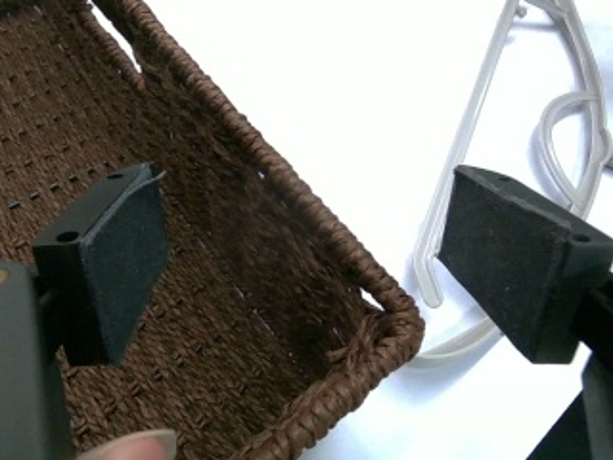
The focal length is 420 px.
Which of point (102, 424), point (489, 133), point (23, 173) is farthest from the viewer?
point (489, 133)

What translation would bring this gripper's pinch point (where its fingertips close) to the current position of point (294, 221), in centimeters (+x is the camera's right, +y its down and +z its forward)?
(-0.2, 0.2, 1.4)

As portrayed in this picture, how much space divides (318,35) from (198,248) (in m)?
0.216

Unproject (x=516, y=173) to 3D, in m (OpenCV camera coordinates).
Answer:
(0.144, -0.039, 0.294)

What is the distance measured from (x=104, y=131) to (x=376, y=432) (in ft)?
0.773

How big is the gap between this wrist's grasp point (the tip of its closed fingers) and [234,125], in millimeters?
38

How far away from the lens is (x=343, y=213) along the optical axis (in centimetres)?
25.8

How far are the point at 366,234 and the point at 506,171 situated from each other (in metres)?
0.118

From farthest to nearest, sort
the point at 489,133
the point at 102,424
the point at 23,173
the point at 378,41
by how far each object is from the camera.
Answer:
the point at 378,41 > the point at 489,133 > the point at 23,173 > the point at 102,424

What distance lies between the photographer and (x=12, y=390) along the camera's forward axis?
0.049 metres

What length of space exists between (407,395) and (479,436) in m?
0.038

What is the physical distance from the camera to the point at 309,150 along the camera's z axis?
279 millimetres

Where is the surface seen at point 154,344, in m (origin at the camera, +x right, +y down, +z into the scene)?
(-0.075, 0.056, 0.199)

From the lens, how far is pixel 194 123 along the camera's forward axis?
151mm

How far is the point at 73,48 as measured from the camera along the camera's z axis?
273mm

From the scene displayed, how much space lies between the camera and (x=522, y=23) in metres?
0.391

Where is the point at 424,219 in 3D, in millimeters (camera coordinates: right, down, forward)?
(73, -7, 264)

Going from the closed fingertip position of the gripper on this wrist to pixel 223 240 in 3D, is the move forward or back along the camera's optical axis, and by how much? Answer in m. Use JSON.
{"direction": "forward", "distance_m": 0.094}

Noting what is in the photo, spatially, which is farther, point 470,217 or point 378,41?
point 378,41

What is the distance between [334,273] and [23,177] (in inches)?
8.43

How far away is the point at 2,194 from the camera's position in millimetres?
227

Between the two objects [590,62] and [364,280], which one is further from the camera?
[590,62]

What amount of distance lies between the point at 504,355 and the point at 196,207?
0.181 m

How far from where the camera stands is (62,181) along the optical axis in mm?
236

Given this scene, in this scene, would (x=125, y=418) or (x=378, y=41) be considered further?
(x=378, y=41)

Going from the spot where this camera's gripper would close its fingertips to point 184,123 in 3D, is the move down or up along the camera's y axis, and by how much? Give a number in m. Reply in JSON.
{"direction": "up", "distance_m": 0.037}

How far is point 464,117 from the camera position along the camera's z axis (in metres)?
0.316
